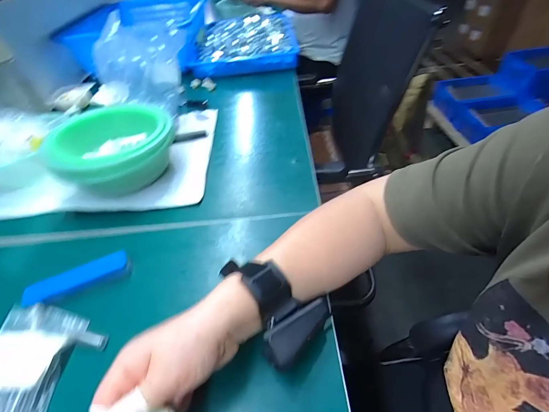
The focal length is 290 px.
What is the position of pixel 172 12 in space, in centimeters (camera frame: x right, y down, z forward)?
(-35.9, -68.1, 104.0)

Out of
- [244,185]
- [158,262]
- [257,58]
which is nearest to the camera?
[158,262]

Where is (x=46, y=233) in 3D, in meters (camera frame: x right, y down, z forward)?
(-0.331, 0.040, 0.428)

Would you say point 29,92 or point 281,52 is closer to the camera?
point 29,92

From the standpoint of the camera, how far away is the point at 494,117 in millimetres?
1441

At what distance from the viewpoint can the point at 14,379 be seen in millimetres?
268

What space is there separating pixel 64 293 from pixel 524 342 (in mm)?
445

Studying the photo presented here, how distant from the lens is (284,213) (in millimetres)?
414

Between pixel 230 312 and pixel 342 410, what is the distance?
0.413 feet

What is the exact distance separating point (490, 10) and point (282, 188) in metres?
2.44

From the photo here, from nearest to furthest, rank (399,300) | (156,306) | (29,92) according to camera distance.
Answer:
(156,306)
(29,92)
(399,300)

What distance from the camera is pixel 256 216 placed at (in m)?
0.41

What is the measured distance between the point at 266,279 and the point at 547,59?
196.8 cm

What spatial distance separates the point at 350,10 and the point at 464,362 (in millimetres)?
1266

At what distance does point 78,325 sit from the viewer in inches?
12.21

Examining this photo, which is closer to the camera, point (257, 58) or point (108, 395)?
point (108, 395)

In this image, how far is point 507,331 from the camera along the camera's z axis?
0.23 metres

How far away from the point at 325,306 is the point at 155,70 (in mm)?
574

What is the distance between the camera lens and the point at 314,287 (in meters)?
0.29

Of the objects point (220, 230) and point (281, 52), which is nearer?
point (220, 230)

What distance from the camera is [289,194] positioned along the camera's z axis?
44.4 centimetres

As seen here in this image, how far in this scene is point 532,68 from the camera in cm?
146.2

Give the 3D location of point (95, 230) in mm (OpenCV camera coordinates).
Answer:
(-257, 35, 422)
